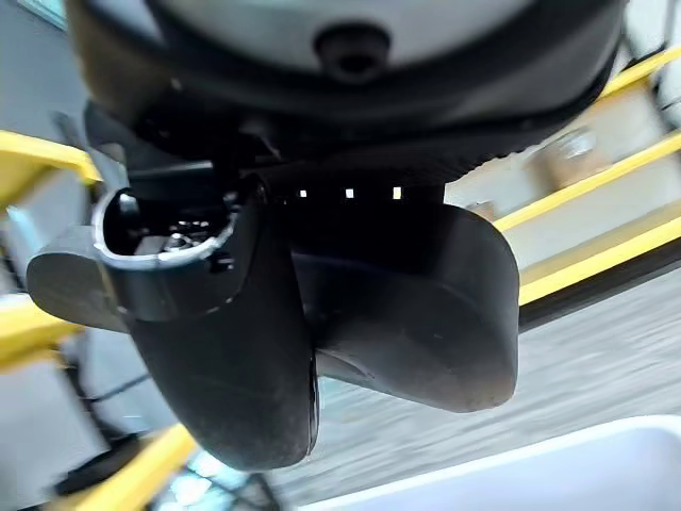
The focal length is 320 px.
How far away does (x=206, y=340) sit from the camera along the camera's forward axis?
0.063 metres

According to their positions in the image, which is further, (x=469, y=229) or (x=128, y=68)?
(x=469, y=229)

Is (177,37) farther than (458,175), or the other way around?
(458,175)

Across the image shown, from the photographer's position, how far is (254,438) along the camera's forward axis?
0.268ft

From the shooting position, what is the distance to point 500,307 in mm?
83

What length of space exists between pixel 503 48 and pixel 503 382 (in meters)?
0.081

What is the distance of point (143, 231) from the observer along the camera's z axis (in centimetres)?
6.4

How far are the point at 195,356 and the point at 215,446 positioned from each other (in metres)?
0.035

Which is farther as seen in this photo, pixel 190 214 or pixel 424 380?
pixel 424 380

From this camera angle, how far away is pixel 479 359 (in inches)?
3.36

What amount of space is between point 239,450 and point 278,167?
2.86 inches

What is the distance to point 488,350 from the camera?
8.4 centimetres

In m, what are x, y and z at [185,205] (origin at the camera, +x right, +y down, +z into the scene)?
(-0.029, -0.011, 0.060)

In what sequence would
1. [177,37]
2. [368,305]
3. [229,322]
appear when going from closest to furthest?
[177,37], [229,322], [368,305]

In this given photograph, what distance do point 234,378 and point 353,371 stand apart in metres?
0.039

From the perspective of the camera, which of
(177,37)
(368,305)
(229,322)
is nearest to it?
(177,37)

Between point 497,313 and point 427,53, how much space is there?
6.3 cm

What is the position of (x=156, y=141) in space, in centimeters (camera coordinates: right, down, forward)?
(-3.3, -2.3, 5.9)

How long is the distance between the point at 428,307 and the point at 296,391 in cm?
3.9

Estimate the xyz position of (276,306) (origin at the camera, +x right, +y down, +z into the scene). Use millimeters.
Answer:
(-14, 9, 68)

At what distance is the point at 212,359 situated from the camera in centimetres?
6.6

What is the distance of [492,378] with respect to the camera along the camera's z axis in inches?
3.49

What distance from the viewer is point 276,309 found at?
6.9cm
